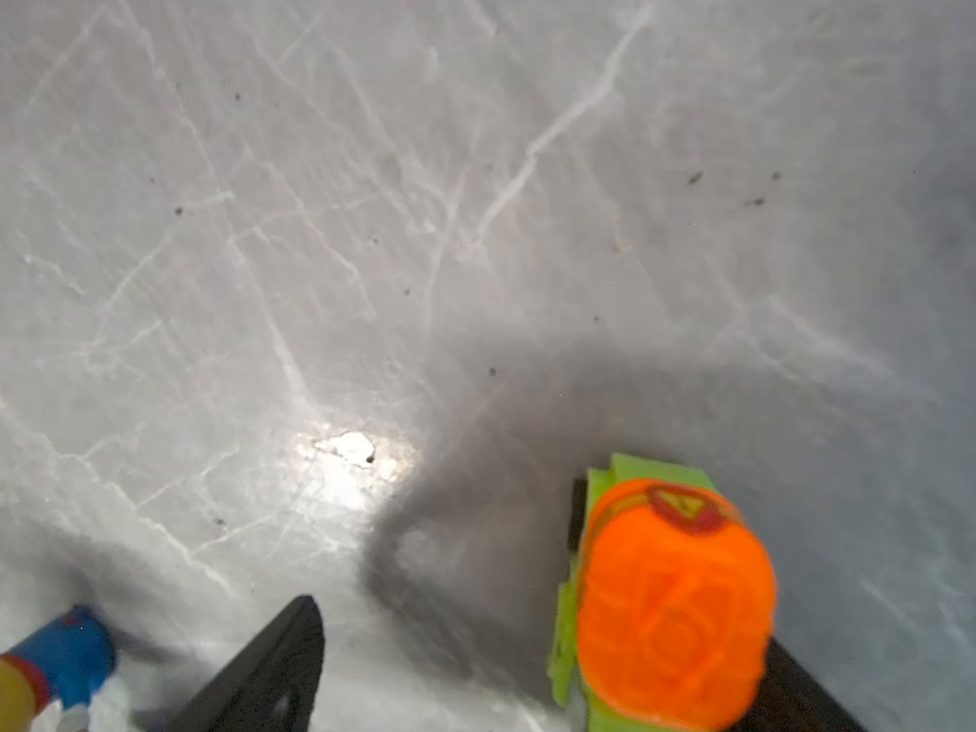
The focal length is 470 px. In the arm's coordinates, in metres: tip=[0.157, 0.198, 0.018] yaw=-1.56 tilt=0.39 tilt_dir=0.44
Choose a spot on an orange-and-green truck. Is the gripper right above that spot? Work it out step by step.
Orange-and-green truck: pixel (671, 627)
Going straight down, the gripper lands at: (521, 594)
Gap right in the picture ~ 0.026 m
Gap up in the picture ~ 0.020 m, ignoring height (the point only appears below the landing spot because of the viewpoint)
Picture right, in the arm's axes = (cos(yaw), sin(yaw)) = (cos(-1.56), sin(-1.56)) = (0.011, -1.000)
Picture up, in the arm's axes = (-sin(yaw), cos(yaw)) = (1.000, 0.011)
Move = gap right * picture right + gap up * picture up = 0.026 * (0.011, -1.000) + 0.020 * (1.000, 0.011) = (0.020, -0.026) m
Goal = tip + move = (0.157, 0.198) + (0.020, -0.026) = (0.177, 0.172) m
Distance to move = sqrt(0.020**2 + (-0.026)**2) = 0.033 m
Lined up (within 0.02 m)? 0.033 >= 0.02, so no
